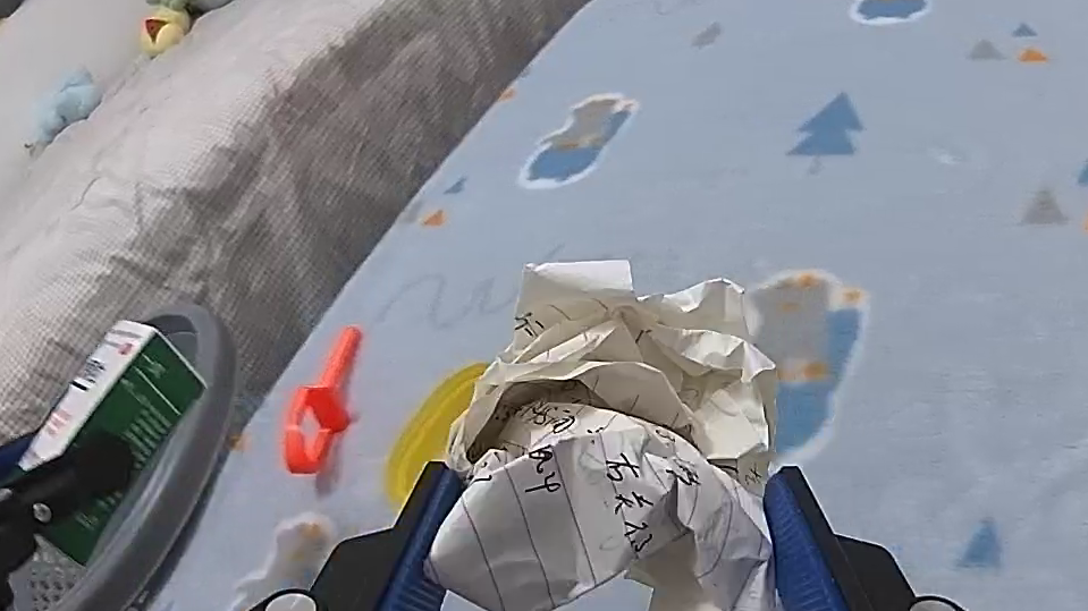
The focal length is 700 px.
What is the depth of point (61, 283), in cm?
49.1
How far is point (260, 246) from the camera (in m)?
0.607
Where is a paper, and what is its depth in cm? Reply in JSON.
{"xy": [609, 448], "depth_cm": 10.4}
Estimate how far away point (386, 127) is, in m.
0.697
